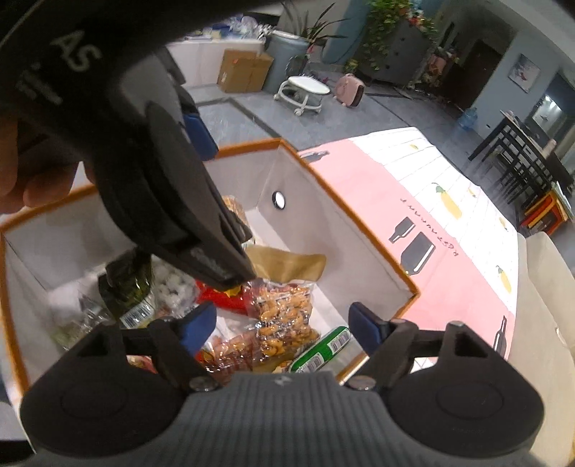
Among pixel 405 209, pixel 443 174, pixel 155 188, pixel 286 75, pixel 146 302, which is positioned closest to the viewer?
pixel 155 188

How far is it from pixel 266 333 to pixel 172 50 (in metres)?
1.44

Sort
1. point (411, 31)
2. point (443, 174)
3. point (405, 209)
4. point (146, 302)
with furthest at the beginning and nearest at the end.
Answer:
point (411, 31) > point (443, 174) > point (405, 209) > point (146, 302)

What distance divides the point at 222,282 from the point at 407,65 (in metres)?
3.72

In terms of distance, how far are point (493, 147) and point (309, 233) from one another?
374.8 cm

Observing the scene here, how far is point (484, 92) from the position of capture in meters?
2.97

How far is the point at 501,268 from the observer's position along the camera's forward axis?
50.6 centimetres

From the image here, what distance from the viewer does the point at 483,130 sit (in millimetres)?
3223

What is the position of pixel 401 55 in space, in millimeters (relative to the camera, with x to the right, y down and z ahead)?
(1347, -2160, 2324)

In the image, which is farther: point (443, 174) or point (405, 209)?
point (443, 174)

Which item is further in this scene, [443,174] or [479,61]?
[479,61]

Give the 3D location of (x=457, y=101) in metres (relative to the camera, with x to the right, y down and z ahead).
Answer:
(3.341, -2.731, 3.871)

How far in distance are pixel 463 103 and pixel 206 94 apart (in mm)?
4905

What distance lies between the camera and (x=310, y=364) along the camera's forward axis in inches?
9.07

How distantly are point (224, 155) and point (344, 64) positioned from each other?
115.38 inches

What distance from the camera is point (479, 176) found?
2.20 metres

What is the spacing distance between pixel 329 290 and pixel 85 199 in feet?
0.85

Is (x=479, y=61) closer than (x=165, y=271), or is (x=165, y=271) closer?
(x=165, y=271)

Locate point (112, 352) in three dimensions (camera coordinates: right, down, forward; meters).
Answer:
(-0.049, 0.031, 0.061)

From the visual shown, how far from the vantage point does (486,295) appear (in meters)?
0.42

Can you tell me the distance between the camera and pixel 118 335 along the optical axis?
71 mm

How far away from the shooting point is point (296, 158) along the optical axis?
10.43 inches

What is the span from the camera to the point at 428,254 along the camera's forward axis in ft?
1.40
